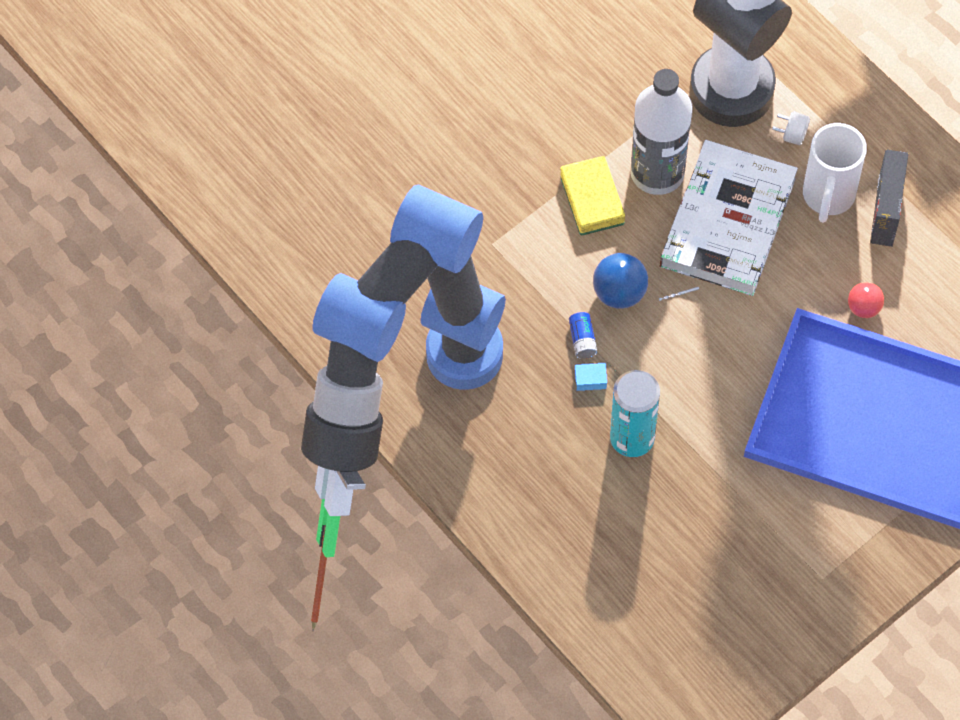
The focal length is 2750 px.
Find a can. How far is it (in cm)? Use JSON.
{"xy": [634, 413], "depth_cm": 311.9}
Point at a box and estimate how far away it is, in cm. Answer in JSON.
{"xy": [889, 198], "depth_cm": 330.3}
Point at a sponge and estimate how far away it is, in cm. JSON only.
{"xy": [592, 196], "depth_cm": 335.9}
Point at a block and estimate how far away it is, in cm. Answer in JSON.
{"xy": [590, 377], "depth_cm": 326.1}
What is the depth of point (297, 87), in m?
3.46
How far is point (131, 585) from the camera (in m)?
4.16
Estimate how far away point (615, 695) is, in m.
3.11
